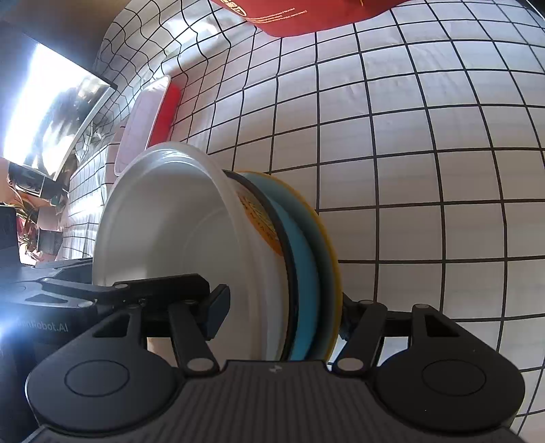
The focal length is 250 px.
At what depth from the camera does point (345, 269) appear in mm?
176

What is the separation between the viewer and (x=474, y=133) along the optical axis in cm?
13.5

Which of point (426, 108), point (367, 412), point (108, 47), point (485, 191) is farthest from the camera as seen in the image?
point (108, 47)

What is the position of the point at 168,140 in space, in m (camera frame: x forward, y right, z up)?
(0.349, -0.166, 0.136)

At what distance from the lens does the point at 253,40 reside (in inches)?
11.36

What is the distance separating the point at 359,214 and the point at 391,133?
2.75 inches

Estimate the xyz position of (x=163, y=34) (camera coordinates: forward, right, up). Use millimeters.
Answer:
(312, -197, 338)

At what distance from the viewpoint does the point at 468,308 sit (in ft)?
0.40

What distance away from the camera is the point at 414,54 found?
0.542 ft

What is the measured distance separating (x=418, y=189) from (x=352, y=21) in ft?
0.68

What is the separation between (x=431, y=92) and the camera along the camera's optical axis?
6.15 inches

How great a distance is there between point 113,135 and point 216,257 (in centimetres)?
43.4

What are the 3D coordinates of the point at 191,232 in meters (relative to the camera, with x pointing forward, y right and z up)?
(0.156, -0.054, -0.002)

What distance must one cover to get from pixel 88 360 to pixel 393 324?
0.325ft

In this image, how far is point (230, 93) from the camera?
286 millimetres

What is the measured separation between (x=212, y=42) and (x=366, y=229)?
357mm

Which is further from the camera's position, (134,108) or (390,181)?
(134,108)

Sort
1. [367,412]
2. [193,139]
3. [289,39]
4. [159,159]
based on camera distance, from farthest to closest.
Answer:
[193,139] > [289,39] > [159,159] > [367,412]

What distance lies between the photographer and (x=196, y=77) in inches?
13.82

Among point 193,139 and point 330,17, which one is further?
point 193,139

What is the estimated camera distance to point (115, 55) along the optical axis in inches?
13.98

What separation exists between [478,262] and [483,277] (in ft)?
0.03

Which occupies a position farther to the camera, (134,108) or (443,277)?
(134,108)
